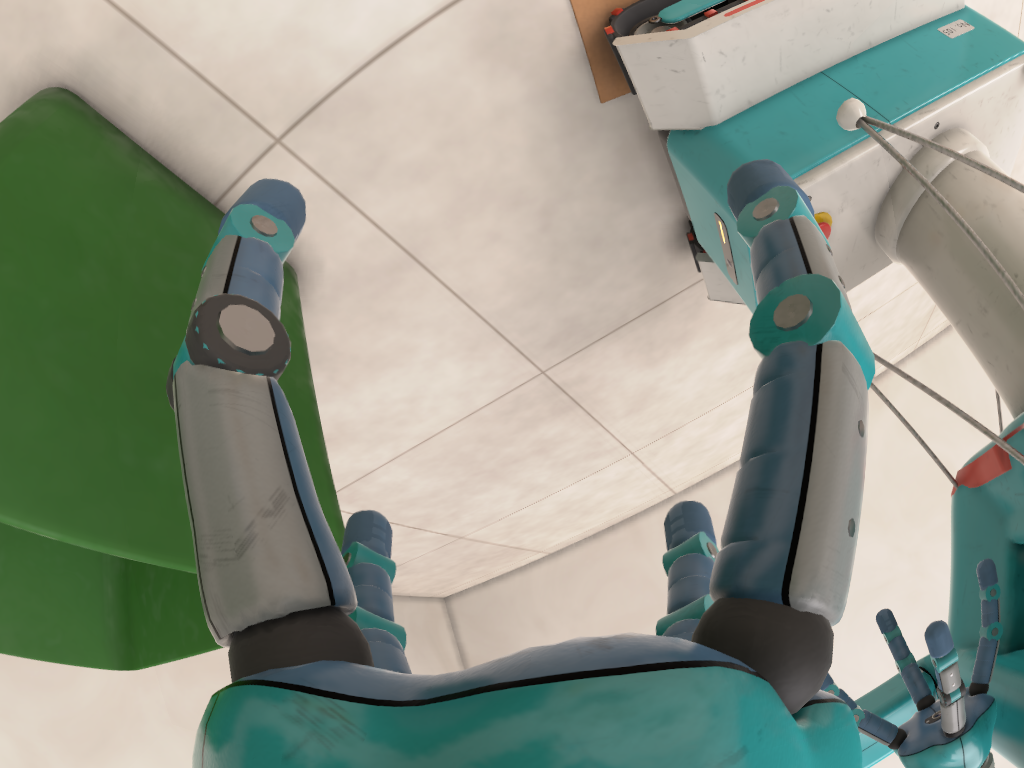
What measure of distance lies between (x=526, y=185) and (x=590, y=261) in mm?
178

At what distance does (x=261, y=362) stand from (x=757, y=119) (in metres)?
0.469

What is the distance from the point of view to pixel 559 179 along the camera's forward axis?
560 mm

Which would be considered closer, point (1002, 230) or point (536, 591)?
point (1002, 230)

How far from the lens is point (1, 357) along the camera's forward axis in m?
0.166

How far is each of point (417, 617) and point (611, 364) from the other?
1626 millimetres

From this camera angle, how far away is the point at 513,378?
88.1 centimetres

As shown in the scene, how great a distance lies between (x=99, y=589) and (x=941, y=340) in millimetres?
2656

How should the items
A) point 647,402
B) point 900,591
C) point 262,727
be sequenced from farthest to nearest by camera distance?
point 900,591 > point 647,402 > point 262,727

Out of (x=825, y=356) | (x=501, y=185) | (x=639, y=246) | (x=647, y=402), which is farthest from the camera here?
(x=647, y=402)

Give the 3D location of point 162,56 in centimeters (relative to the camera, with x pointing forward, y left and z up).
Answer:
(29.6, 30.3, 28.4)

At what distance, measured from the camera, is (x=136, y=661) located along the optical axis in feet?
1.581

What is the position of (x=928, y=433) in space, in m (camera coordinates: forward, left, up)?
(1.493, -1.631, -0.194)

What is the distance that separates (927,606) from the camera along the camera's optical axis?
1276mm

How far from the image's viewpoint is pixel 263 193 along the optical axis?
8.4 centimetres

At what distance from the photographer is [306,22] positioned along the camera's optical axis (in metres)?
0.328

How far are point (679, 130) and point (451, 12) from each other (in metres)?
0.243

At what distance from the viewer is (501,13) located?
0.375 metres

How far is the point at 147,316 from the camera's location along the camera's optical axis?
0.289m

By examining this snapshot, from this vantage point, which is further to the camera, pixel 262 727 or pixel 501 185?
pixel 501 185

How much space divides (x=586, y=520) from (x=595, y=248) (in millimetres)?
1352

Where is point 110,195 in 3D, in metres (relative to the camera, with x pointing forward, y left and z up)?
(0.291, 0.319, 0.150)

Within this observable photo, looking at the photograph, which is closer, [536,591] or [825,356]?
[825,356]
